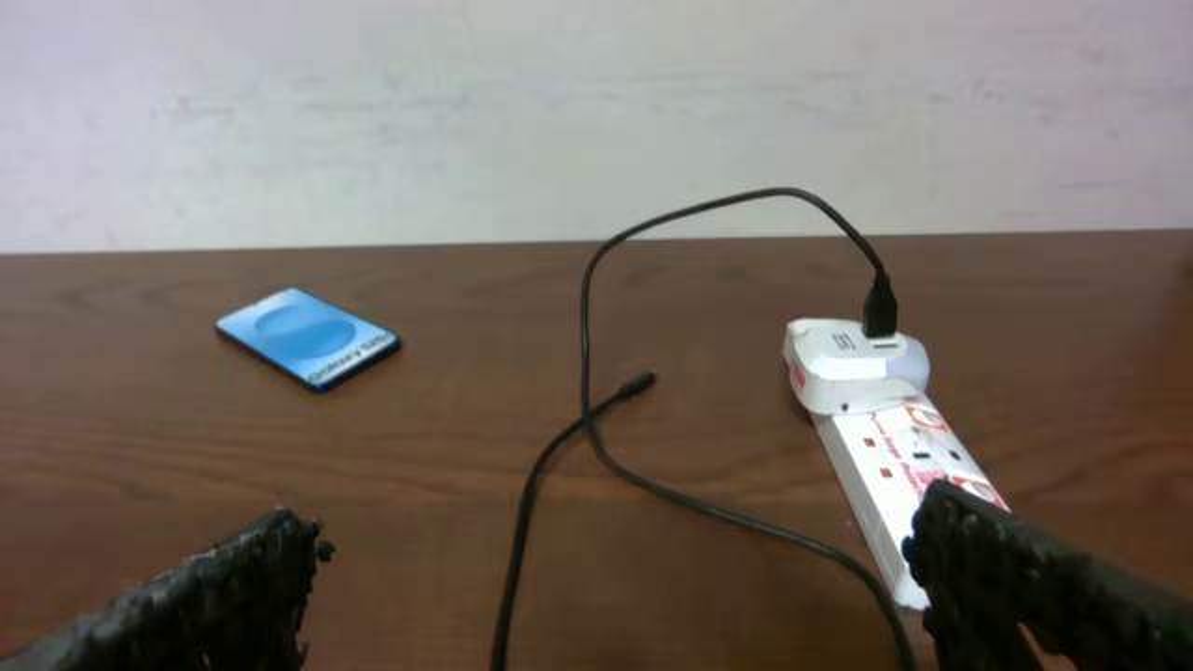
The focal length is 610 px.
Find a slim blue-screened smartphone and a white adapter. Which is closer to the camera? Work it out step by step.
Slim blue-screened smartphone: at (312, 338), depth ~ 44.8 cm
White adapter: at (860, 375), depth ~ 32.6 cm
Comparison: 32.6 < 44.8
Closer to the camera: white adapter
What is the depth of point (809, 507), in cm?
30.9
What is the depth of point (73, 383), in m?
0.435
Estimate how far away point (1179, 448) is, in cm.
33.5
